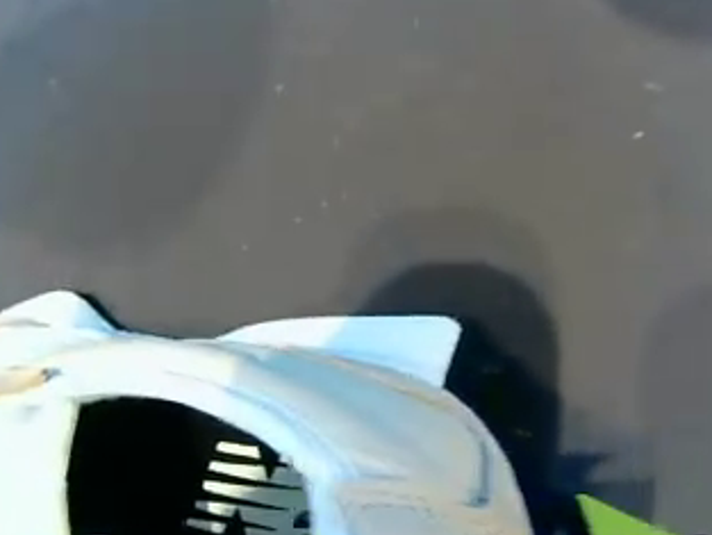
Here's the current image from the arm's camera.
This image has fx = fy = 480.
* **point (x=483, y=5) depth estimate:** 6.3in
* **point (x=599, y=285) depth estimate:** 5.6in
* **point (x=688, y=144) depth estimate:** 5.5in
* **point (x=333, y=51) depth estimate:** 6.7in
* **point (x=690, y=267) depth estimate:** 5.3in
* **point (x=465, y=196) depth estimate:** 6.1in
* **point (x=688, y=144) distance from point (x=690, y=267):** 1.8in
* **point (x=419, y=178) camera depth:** 6.2in
